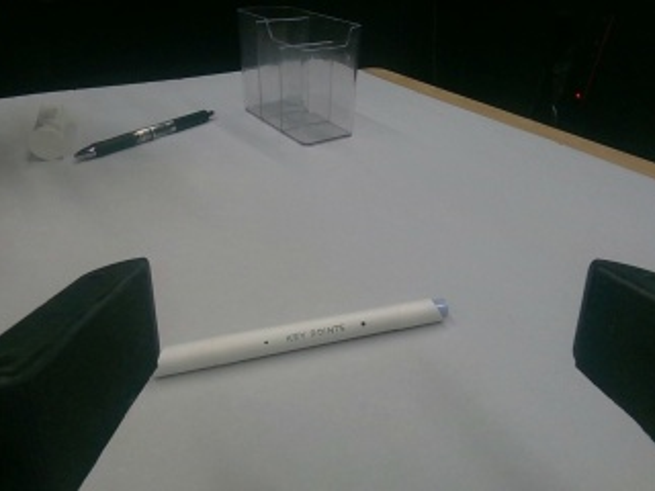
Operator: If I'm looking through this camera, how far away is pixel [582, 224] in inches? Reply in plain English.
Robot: Pixel [582, 224] sits 12.7 in from the camera.
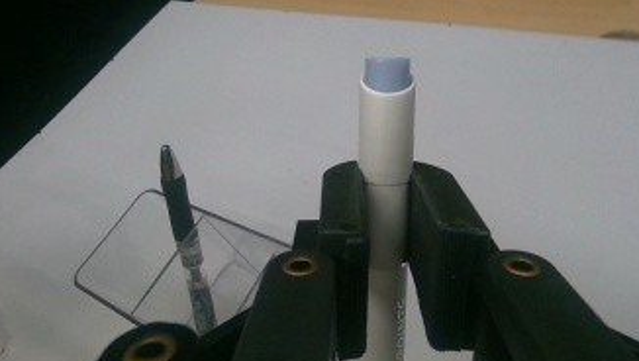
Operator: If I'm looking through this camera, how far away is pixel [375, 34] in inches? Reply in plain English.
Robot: Pixel [375, 34] sits 17.1 in from the camera.
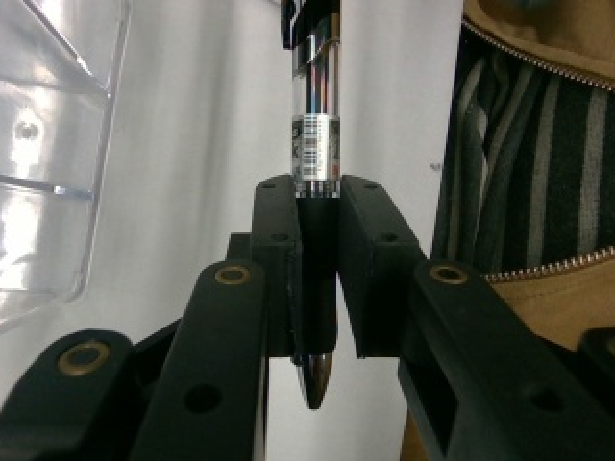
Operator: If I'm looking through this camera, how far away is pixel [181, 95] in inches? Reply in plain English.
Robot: Pixel [181, 95] sits 6.6 in from the camera.
